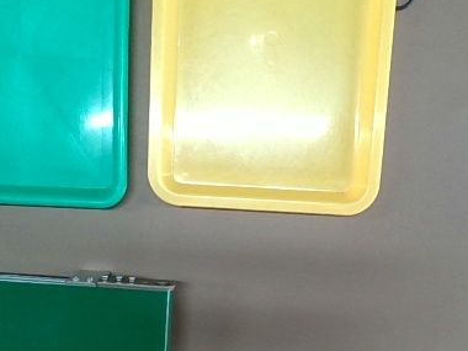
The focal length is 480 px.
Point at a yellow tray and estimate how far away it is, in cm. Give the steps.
Position in the image: (274, 33)
Edges: (152, 72), (388, 80)
Span in pixels = √((388 − 152)² + (80 − 72)²) = 236 px
Real span ≈ 26.3 cm
Depth = focal length × real span ÷ span in pixels = 480 × 26.3 ÷ 236 = 53.5 cm
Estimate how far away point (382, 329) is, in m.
0.594
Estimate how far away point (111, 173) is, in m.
0.556
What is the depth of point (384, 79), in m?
0.532
